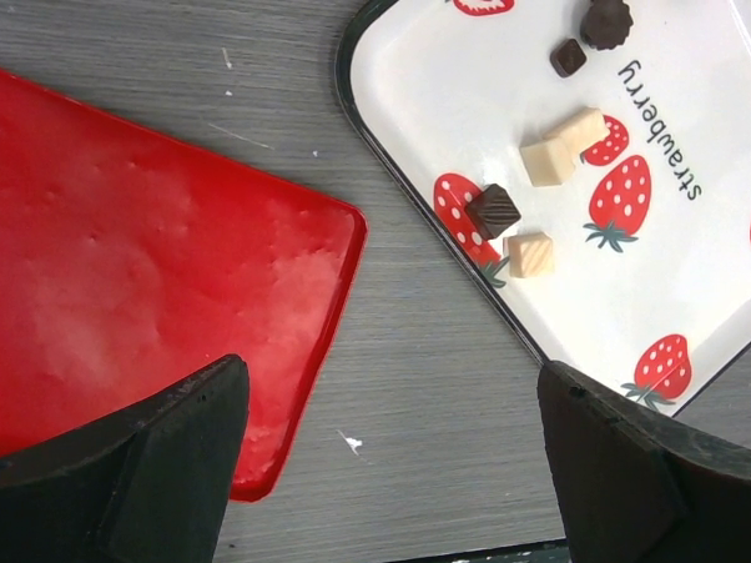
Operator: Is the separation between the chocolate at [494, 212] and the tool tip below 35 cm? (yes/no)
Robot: yes
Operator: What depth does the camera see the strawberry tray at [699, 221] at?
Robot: approx. 38.5 cm
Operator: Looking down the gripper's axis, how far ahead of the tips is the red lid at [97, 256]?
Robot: approx. 12.8 cm
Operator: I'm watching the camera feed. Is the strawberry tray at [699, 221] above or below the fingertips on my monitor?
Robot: above
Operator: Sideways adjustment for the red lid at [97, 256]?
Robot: left: 16.5 cm
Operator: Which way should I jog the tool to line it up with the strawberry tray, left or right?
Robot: right
